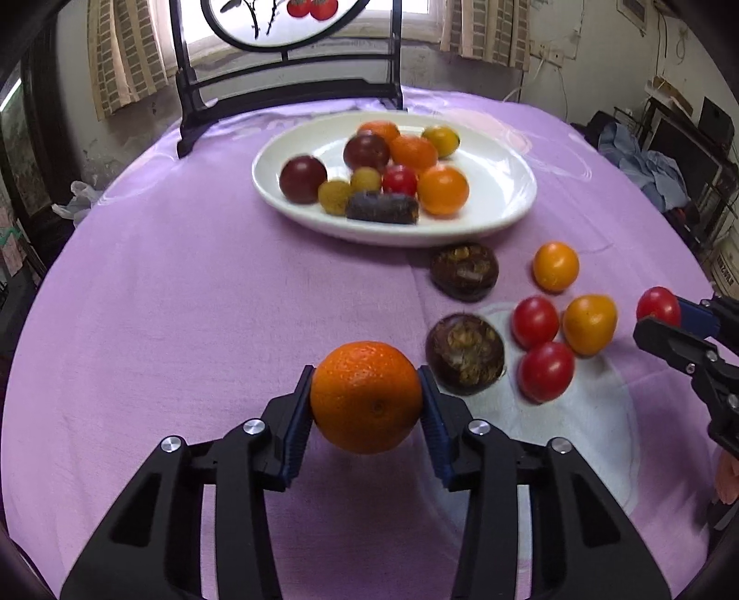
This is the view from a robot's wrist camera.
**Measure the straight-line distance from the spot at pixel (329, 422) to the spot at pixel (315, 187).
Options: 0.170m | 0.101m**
0.170m

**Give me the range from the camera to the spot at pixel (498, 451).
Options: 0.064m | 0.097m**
0.064m

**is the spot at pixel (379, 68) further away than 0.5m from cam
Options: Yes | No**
Yes

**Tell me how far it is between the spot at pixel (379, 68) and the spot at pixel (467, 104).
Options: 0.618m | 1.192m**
0.618m

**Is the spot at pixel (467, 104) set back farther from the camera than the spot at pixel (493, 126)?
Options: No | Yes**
Yes

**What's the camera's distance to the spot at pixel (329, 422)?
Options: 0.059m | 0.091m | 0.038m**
0.091m

